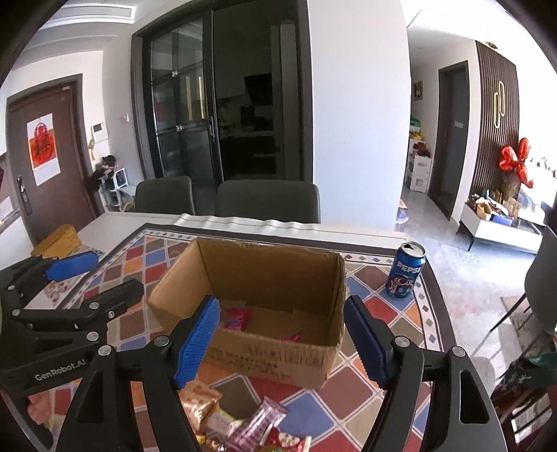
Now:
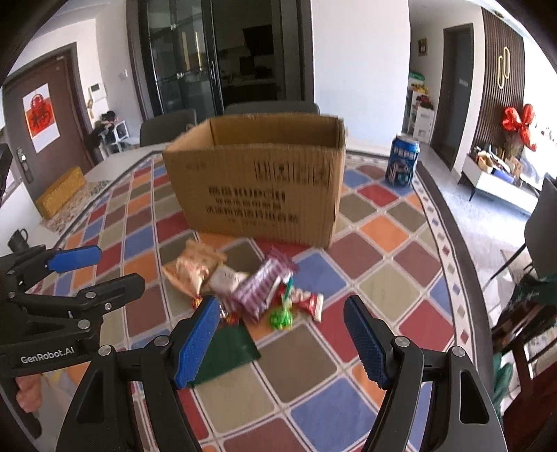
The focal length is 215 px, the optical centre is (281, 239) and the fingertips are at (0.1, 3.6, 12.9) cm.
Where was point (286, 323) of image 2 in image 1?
out of view
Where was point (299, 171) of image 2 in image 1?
[291, 357]
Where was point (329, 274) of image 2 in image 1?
[318, 415]
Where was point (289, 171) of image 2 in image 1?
[281, 356]
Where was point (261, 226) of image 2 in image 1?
[254, 372]
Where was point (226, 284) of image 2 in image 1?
[223, 430]
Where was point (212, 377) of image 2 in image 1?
out of view
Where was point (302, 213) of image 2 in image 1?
[294, 375]
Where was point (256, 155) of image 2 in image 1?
[246, 341]
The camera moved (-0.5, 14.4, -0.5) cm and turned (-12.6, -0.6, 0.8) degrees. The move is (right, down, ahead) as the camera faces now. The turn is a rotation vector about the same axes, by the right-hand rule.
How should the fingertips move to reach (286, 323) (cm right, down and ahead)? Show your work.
In image 1: out of view, so can't triangulate
Depth by eye ≈ 21.1 cm
Right of the camera ≈ 0.5 cm
Down from the camera ≈ 8.7 cm
Offset = (right, down, depth) - fingertips = (0.5, 8.7, 21.1) - (0.1, 3.6, 12.9) = (0.4, 5.1, 8.2) cm
Would the fingertips close on that exact spot? no
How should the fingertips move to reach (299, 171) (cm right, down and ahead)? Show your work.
In image 1: (291, 357)
Lens distortion: too large to triangulate
Depth by eye ≈ 21.7 cm
Right of the camera ≈ 1.9 cm
Down from the camera ≈ -7.2 cm
Offset = (right, down, depth) - fingertips = (1.9, -7.2, 21.7) - (0.1, 3.6, 12.9) = (1.8, -10.8, 8.8) cm
Would the fingertips close on that exact spot? no
